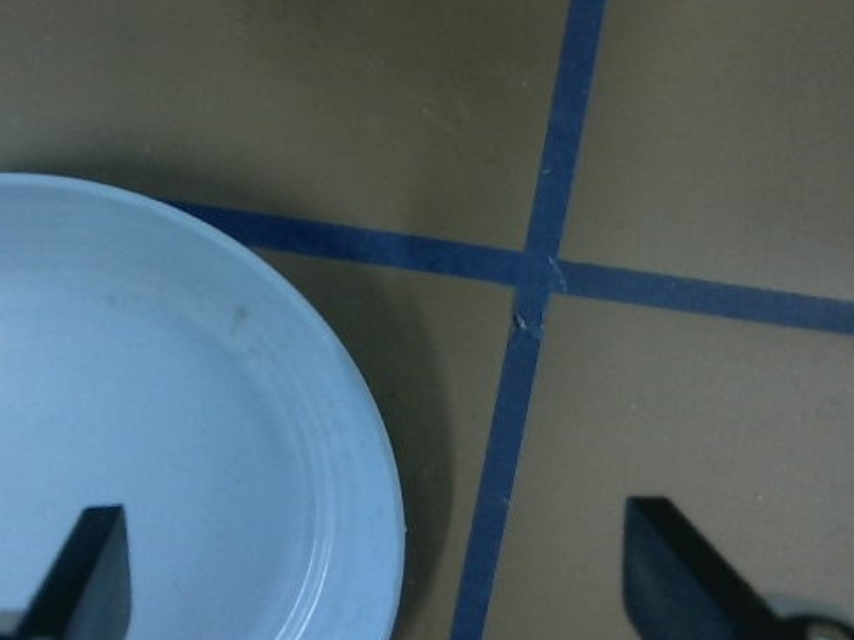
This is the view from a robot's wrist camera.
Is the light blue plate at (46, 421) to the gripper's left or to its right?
left
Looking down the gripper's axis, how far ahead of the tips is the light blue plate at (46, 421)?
70 millimetres
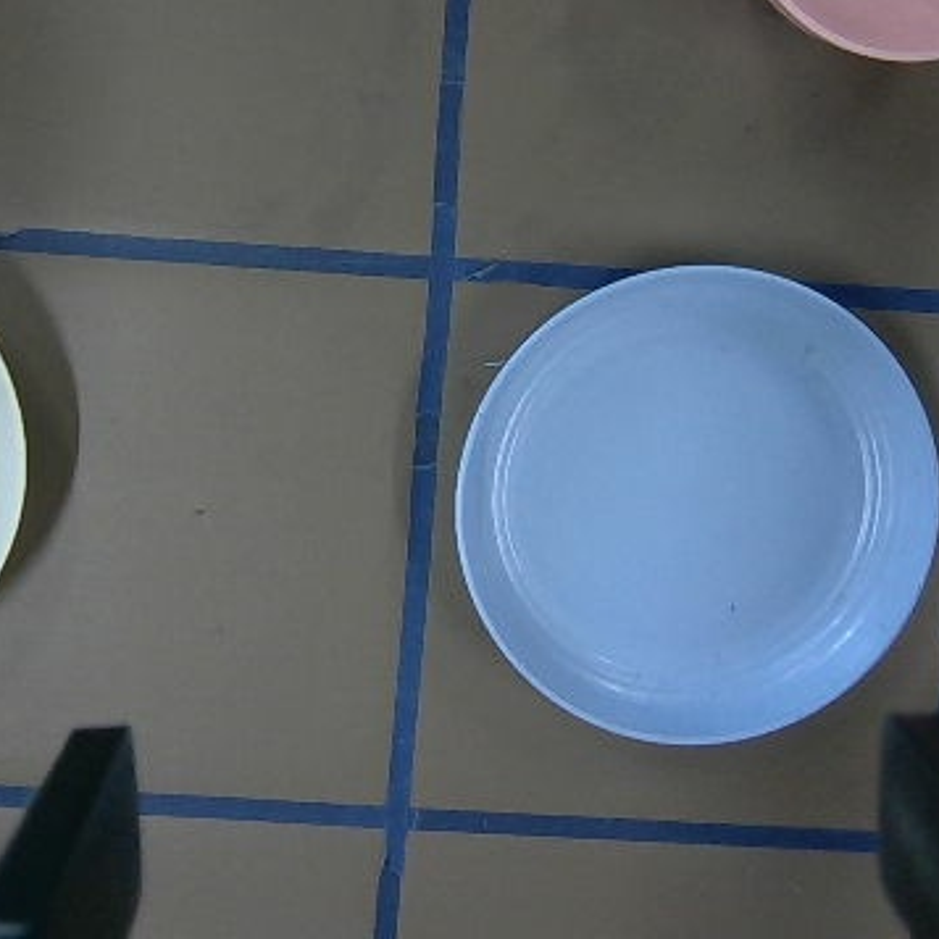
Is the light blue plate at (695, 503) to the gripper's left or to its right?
right
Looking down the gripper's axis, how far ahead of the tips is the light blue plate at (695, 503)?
358 millimetres
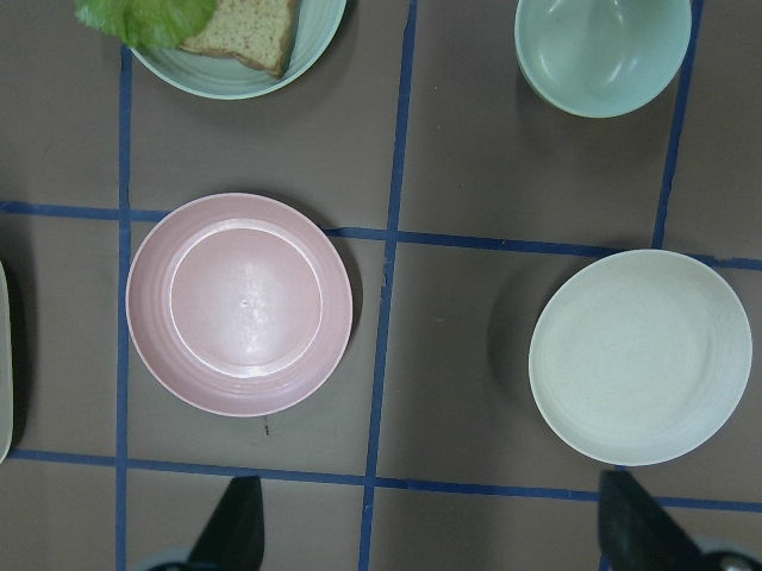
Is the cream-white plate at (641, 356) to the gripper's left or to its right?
right
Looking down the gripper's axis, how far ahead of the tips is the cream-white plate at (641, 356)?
352 millimetres
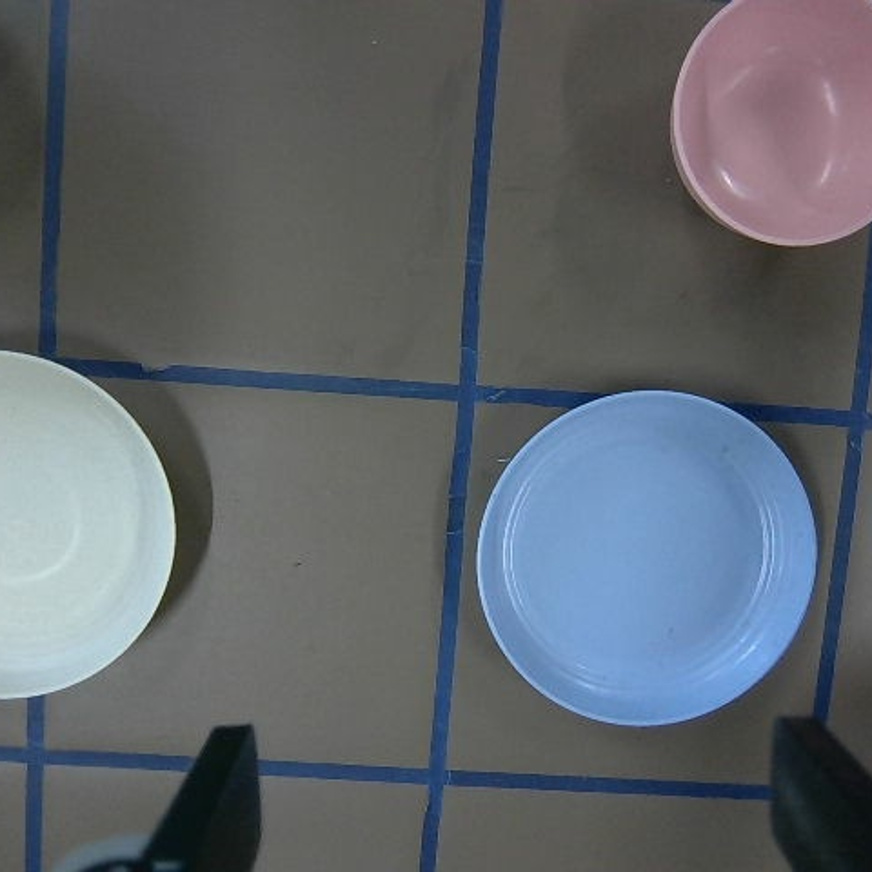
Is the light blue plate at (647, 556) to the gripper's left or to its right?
right
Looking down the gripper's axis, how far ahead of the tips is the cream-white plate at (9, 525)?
332 millimetres
